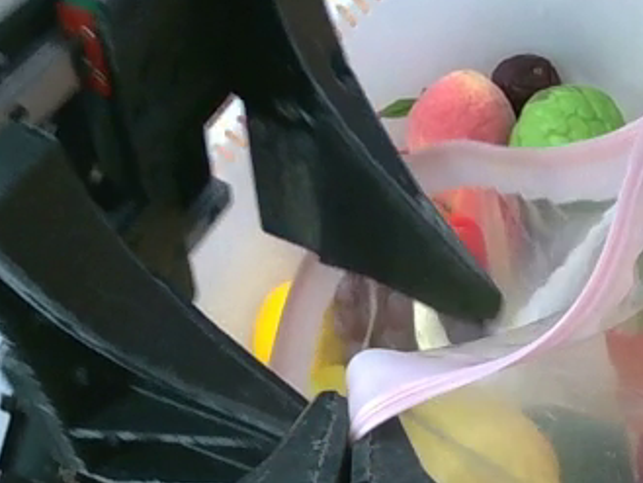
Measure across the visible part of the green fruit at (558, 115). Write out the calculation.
Real size ≈ 6.0 cm
Endpoints: (515, 125), (614, 103)
Size in pixels = √((614 - 515)² + (125 - 103)²) = 101 px
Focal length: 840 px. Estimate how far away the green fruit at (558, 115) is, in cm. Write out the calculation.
Depth = focal length × real size / size in pixels = 840 × 6.0 / 101 = 49.9 cm
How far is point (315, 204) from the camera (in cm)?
22.7
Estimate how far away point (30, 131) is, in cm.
14.1
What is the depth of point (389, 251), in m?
0.224
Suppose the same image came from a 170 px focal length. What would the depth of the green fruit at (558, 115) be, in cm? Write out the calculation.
Depth = focal length × real size / size in pixels = 170 × 6.0 / 101 = 10.1 cm
